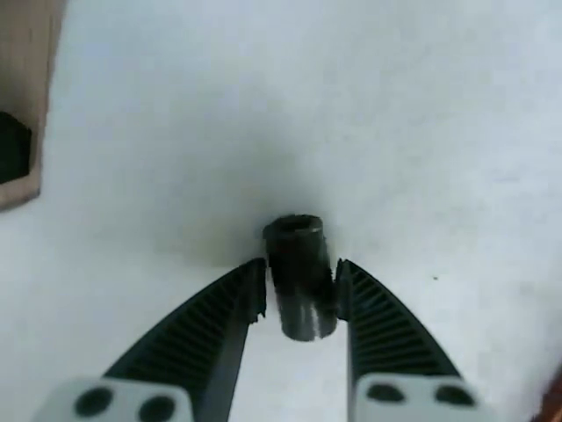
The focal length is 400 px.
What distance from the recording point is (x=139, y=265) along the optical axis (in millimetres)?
137

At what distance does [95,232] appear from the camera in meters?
0.131

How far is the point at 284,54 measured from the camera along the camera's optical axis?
13.3 cm

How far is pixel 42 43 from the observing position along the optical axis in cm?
11.5

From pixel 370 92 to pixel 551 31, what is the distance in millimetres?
77

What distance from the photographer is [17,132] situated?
0.116 metres

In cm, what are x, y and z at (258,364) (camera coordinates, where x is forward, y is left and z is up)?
(15.2, 0.7, -6.0)

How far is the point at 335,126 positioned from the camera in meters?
0.141

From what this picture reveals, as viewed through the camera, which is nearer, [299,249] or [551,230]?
[299,249]

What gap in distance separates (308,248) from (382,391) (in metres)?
0.053

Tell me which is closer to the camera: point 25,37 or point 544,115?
point 25,37

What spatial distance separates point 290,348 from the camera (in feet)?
0.503

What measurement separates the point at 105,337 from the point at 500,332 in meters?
0.163

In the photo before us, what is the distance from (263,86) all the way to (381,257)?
78mm

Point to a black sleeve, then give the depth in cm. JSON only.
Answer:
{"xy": [298, 291], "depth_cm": 12.4}

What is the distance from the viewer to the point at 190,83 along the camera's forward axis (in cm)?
12.8

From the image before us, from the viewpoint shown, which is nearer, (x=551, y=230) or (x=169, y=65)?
(x=169, y=65)

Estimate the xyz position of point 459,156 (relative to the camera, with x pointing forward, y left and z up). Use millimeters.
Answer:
(154, -70, 18)
